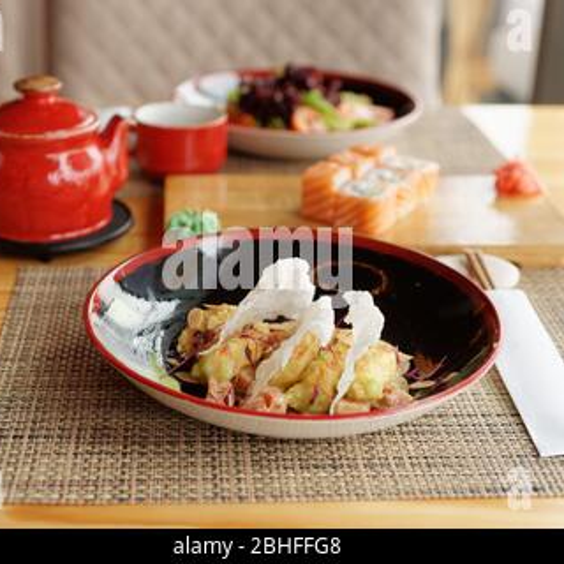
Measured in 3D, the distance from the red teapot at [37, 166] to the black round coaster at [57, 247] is 7 centimetres.
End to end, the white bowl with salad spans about 24 centimetres.
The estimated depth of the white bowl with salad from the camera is 165 centimetres.
